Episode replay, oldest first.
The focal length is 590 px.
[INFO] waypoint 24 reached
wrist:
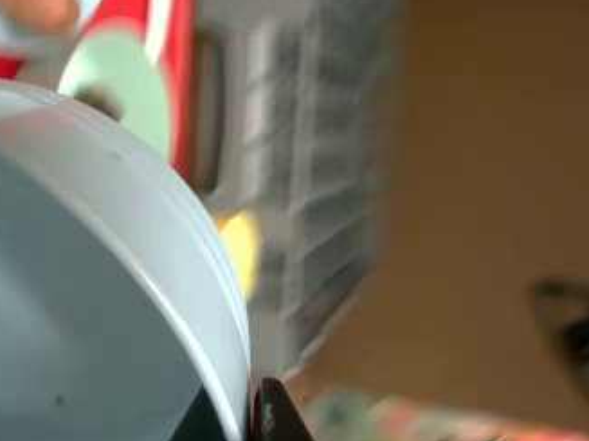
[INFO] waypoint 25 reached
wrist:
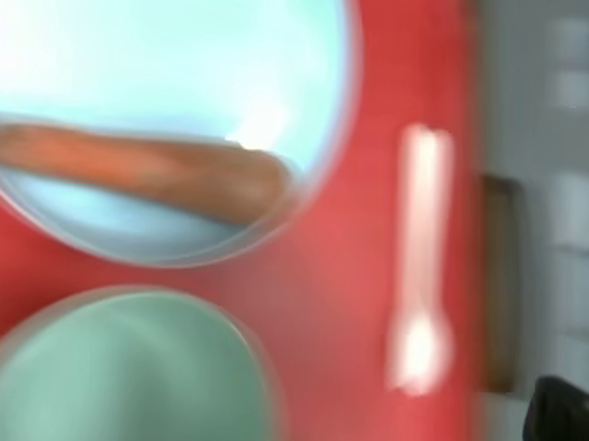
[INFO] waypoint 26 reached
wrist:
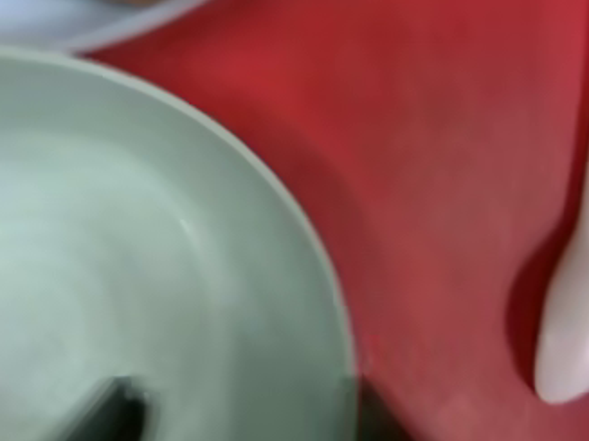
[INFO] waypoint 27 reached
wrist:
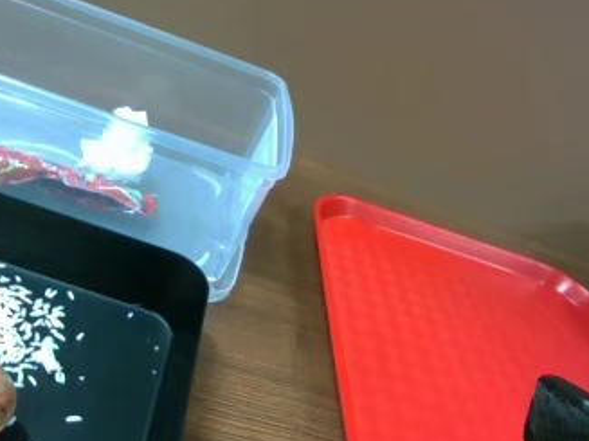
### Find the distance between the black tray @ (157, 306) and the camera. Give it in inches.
It's 13.7 inches away.

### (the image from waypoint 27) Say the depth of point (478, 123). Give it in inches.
Roughly 24.6 inches.

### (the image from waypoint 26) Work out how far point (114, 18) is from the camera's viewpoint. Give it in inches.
I'd say 5.1 inches.

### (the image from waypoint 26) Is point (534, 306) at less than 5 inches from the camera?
No.

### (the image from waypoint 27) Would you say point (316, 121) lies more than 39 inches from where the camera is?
No.

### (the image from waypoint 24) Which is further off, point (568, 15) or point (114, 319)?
Point (568, 15) is farther.

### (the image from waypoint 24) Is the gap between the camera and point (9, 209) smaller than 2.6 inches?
No.

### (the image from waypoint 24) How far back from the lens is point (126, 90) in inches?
Around 14.2 inches.

